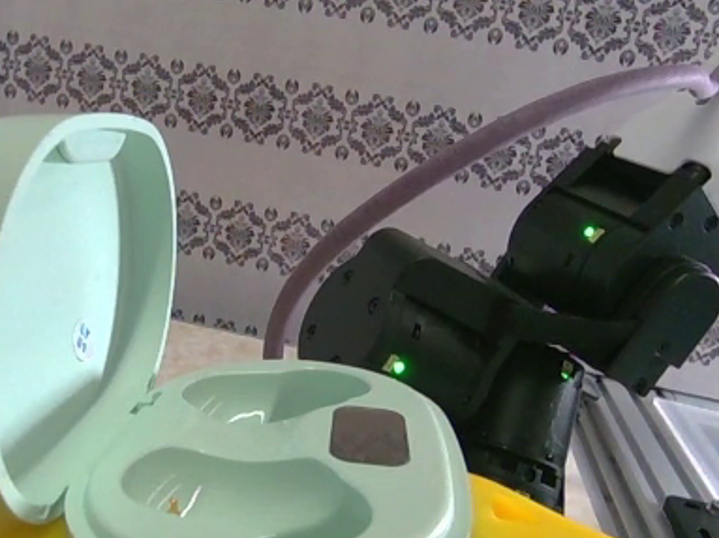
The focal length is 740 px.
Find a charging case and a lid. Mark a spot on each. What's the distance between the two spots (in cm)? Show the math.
Charging case: pixel (265, 514), depth ≈ 7.4 cm
Lid: pixel (40, 265), depth ≈ 8.3 cm
Gap across the image ≈ 3.5 cm
Depth gap = 8.3 - 7.4 = 0.9 cm
Straight-line distance = sqrt(gap across the image^2 + depth gap^2) = sqrt(3.5^2 + 0.9^2) = 3.6 cm
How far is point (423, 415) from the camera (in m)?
0.089
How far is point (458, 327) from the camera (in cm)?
28.3
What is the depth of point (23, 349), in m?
0.080
